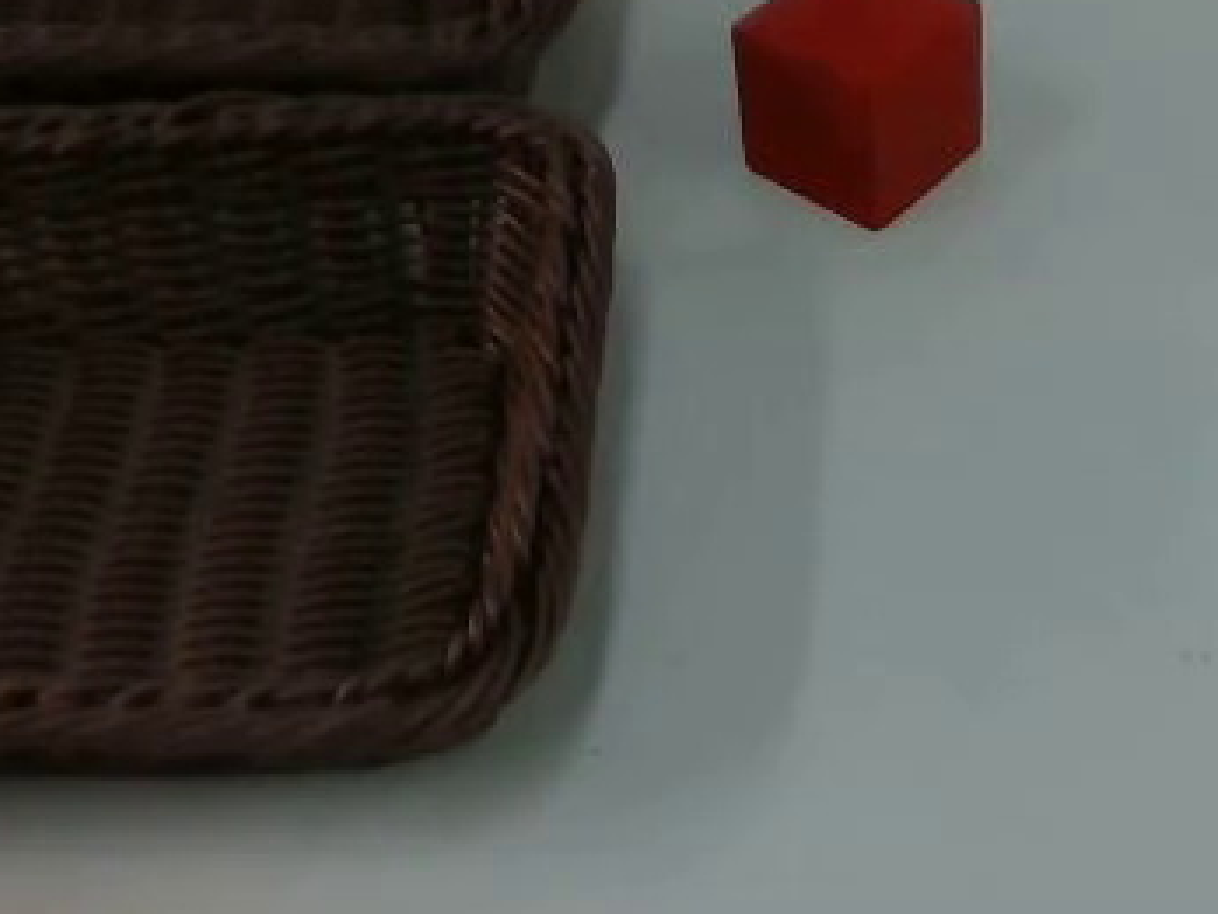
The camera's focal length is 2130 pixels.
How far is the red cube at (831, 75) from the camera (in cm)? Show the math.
Actual span ~ 7.7 cm
Edges: (736, 36), (982, 137)
Apparent span = sqrt((982 - 736)**2 + (137 - 36)**2) = 266 px
Distance from the camera = focal length * actual span / apparent span = 2130 * 7.7 / 266 = 61.7 cm
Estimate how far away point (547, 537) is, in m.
0.443
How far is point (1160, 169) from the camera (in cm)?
60.7
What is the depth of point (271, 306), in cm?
54.9
